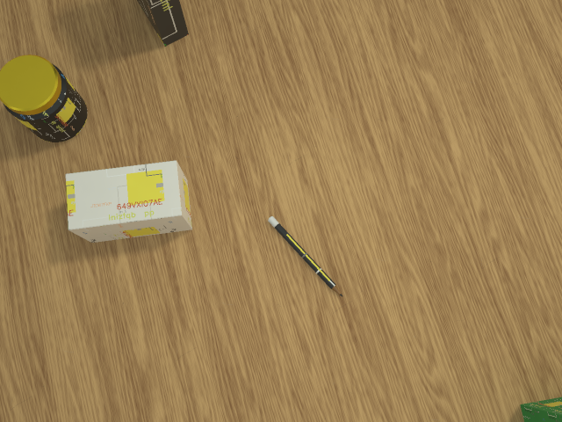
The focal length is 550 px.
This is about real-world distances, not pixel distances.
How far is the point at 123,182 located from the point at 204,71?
0.688 ft

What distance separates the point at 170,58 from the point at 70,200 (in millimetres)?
248

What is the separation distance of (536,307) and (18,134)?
2.262 feet

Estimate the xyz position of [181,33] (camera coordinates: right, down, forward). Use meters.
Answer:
(-0.133, -0.237, 0.740)

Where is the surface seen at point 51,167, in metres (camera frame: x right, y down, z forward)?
(-0.292, -0.055, 0.706)

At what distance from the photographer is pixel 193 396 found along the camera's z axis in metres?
0.646

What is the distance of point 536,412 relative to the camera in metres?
0.609

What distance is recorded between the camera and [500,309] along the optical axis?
673mm

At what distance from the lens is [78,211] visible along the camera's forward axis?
610 mm

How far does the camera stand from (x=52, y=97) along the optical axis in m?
0.623

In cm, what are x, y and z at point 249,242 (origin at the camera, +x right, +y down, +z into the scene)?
(-3.9, 3.9, 68.8)

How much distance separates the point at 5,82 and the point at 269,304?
1.295ft

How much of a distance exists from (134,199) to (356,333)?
0.305 metres

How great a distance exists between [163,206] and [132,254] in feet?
0.348

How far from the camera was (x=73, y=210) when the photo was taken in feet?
2.001

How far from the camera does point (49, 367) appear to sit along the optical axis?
2.136ft

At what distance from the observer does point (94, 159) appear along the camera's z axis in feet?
2.328

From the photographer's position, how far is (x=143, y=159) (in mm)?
710
